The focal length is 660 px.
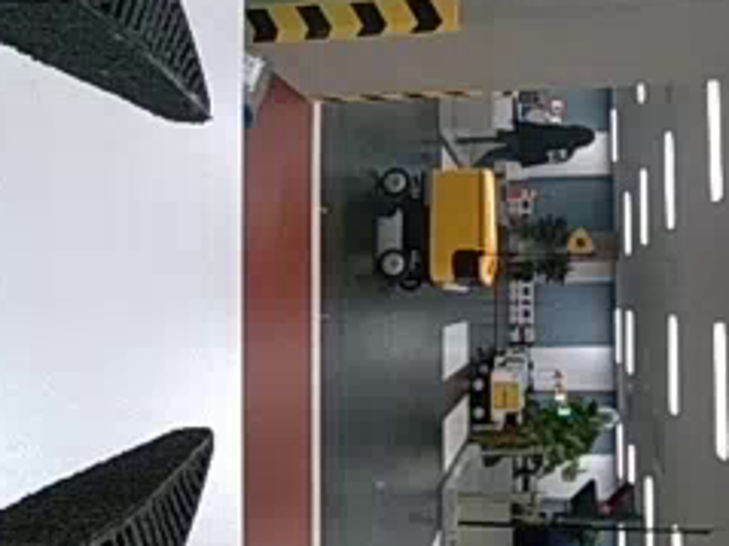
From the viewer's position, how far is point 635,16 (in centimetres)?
204.3

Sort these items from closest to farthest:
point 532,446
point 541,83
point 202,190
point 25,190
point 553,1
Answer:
1. point 25,190
2. point 202,190
3. point 553,1
4. point 541,83
5. point 532,446

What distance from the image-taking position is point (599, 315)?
11.12 metres

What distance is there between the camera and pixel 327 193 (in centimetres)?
341.6

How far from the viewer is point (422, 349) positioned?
18.451 feet

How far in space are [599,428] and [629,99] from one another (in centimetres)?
517.0

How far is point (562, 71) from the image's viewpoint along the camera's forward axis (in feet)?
8.32

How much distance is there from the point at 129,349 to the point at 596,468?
12.08 m

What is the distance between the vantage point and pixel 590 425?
8906 mm

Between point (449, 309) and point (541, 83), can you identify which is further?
point (449, 309)

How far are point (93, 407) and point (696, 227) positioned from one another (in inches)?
289.82

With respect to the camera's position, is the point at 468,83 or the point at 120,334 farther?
the point at 468,83

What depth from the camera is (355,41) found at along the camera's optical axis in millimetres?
2356

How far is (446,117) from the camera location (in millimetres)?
6775

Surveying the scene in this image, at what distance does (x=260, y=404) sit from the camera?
8.577ft

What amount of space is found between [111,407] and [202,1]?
13.24 inches

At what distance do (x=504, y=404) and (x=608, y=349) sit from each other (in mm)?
3538

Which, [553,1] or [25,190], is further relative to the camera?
[553,1]

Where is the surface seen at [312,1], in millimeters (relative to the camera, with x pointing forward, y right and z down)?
(2242, -163, -901)

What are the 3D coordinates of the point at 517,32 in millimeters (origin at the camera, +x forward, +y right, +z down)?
(2193, 520, -820)

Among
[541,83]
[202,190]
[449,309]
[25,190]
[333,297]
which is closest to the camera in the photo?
[25,190]

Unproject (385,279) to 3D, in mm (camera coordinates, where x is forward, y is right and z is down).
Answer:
(4484, 160, 41)

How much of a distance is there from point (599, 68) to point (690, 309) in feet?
18.14
